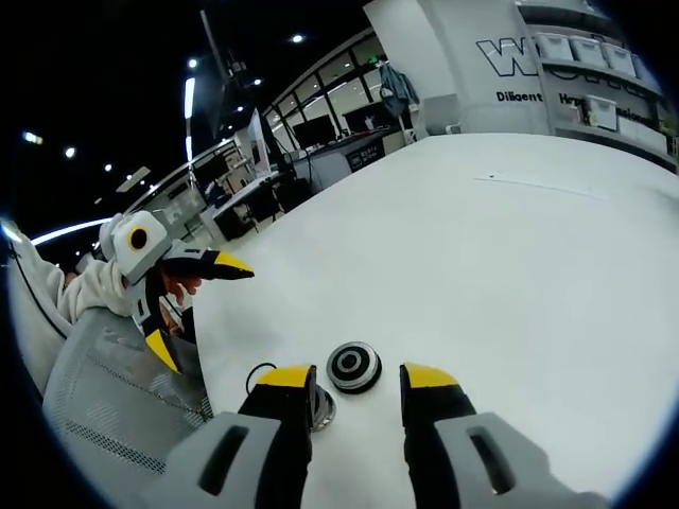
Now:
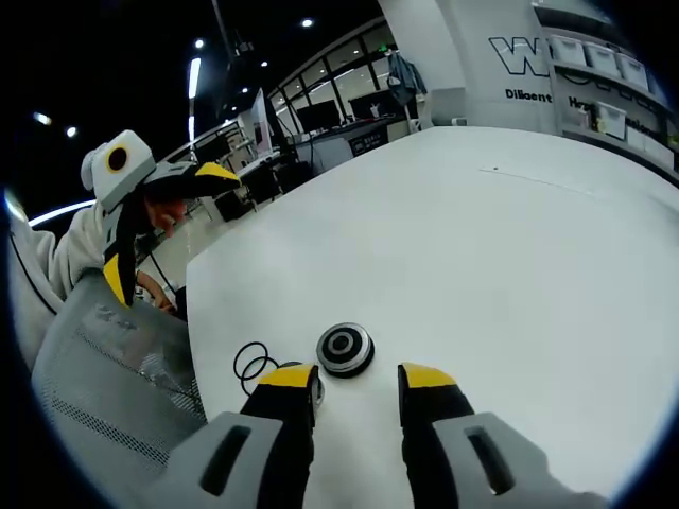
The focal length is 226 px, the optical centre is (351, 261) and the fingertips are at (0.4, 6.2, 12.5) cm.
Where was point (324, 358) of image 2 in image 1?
[333, 376]
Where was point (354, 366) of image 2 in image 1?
[363, 383]
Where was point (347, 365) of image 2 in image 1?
[356, 382]
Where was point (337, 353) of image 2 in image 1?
[346, 371]
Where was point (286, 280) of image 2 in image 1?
[293, 300]
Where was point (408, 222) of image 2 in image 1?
[410, 236]
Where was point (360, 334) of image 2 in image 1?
[367, 352]
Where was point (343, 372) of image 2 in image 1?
[352, 389]
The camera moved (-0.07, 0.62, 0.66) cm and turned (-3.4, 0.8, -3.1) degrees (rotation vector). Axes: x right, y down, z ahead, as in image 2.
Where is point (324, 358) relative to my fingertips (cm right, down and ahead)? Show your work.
In image 1: (333, 376)
Lens distortion: small
Without the rotation = (333, 376) rotated by (3.4, -0.8, 3.1) degrees = (325, 359)
Shift in x = 325 − 324 = 1 px, too small to triangulate
Depth by eye ≈ 15.5 cm
Right of the camera ≈ -2.0 cm
Down from the camera ≈ 7.2 cm
Offset = (right, down, depth) − fingertips = (-2.0, 7.2, 15.5) − (0.4, 6.2, 12.5) = (-2.4, 1.0, 3.0) cm
Between the fingers? no
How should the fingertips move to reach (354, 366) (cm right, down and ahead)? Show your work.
In image 1: (363, 383)
Lens distortion: too large to triangulate
Depth by eye ≈ 14.7 cm
Right of the camera ≈ 0.3 cm
Down from the camera ≈ 7.4 cm
Offset = (right, down, depth) − fingertips = (0.3, 7.4, 14.7) − (0.4, 6.2, 12.5) = (-0.1, 1.2, 2.2) cm
Between the fingers? no
